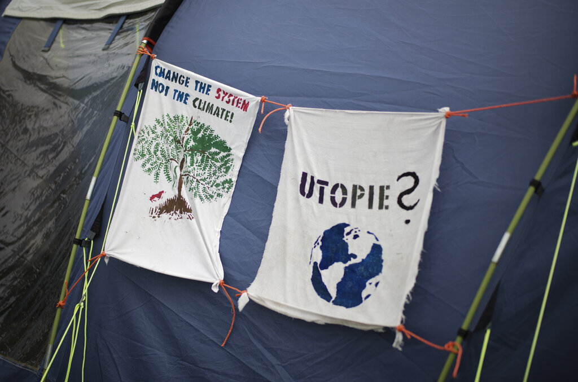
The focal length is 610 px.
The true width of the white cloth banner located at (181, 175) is 1.1 feet.
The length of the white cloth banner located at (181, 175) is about 2.0 feet.
